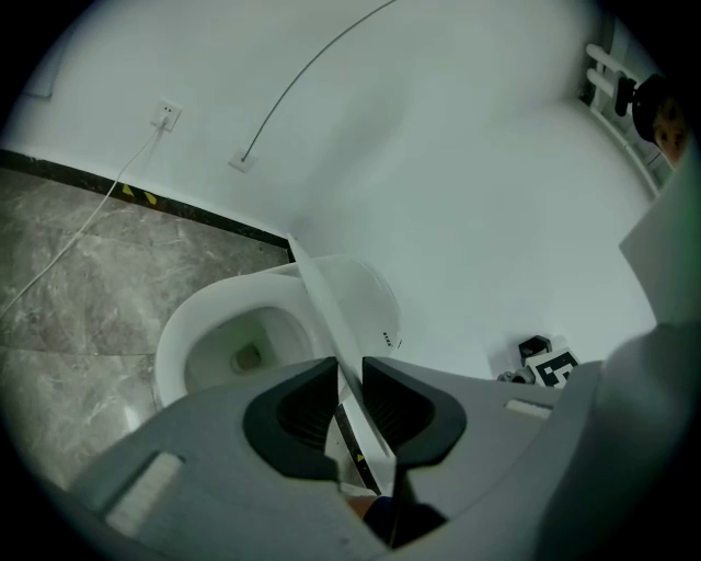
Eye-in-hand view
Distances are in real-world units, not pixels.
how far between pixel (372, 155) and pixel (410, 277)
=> Just about 64.7 cm.
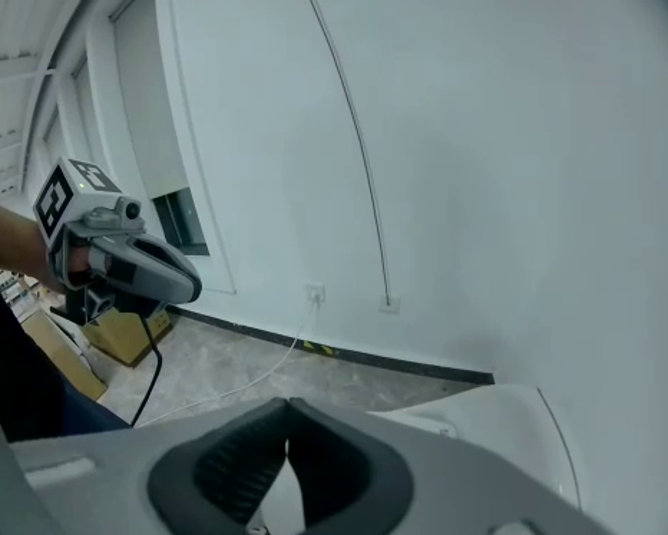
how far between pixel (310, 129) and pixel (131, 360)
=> Just about 170.7 cm.
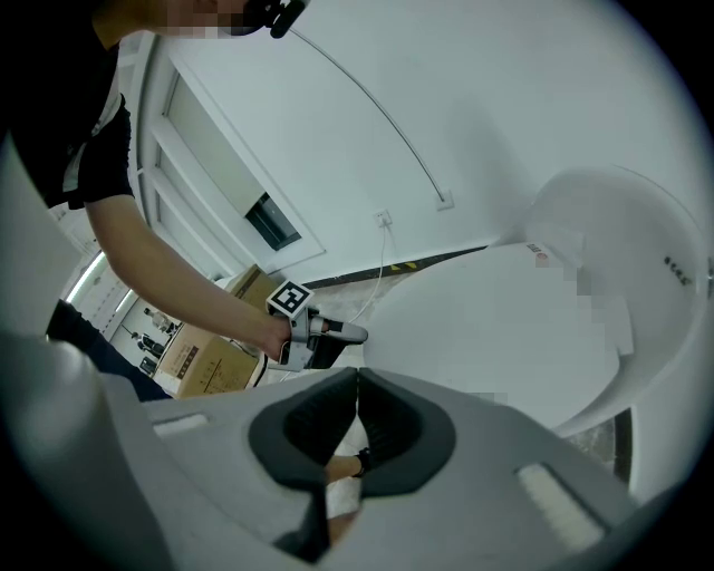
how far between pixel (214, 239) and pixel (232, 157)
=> Just about 139.0 cm.
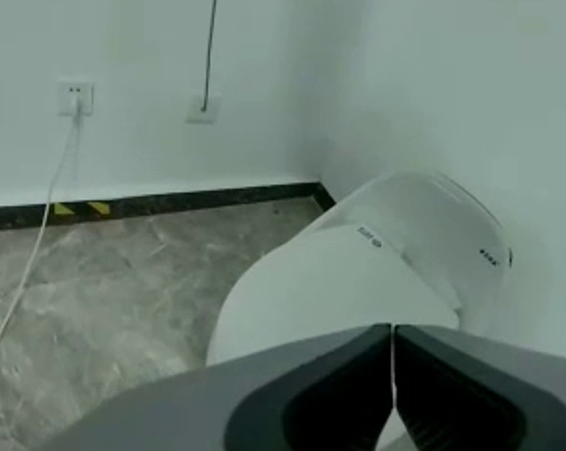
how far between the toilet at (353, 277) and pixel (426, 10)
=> Just about 91.2 cm.
